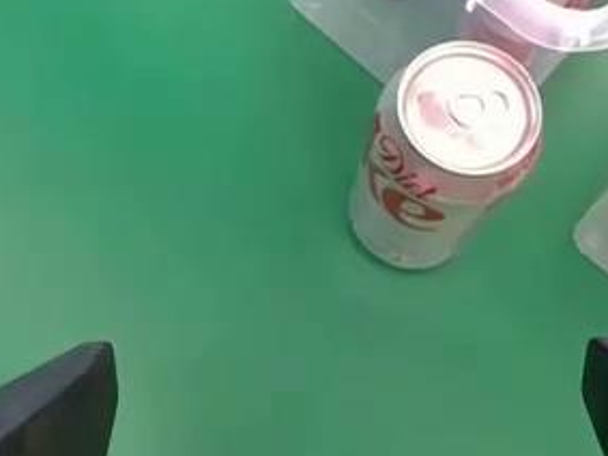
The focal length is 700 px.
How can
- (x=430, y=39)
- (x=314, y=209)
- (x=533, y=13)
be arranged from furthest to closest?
(x=314, y=209), (x=430, y=39), (x=533, y=13)

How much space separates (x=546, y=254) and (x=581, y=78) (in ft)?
0.361

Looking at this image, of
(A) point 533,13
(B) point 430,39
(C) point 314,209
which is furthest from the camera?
(C) point 314,209

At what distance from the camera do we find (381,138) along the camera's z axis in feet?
0.890

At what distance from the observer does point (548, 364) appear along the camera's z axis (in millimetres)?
353

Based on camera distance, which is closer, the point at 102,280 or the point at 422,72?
the point at 422,72

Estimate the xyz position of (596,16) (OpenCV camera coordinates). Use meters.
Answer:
(0.100, -0.072, 0.241)

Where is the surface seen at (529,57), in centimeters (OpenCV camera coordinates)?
(8.8, -6.7, 27.5)

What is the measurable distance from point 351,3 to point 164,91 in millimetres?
112

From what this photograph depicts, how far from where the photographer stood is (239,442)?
333mm

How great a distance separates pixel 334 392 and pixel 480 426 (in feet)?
0.245

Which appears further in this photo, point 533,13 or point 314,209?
point 314,209

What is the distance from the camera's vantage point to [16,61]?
1.278 ft

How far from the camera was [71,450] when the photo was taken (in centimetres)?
8.8

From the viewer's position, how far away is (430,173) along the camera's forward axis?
257 millimetres

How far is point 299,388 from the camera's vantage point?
34.3 cm

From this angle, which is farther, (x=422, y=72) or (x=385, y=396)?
(x=385, y=396)

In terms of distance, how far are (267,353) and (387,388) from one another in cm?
6.3

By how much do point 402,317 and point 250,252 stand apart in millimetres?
86

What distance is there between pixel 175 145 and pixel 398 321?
5.98 inches

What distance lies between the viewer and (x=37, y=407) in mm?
79

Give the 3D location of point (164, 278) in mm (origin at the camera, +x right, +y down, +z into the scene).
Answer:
(-72, 26, 356)

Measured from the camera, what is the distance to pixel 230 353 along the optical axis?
0.346 metres
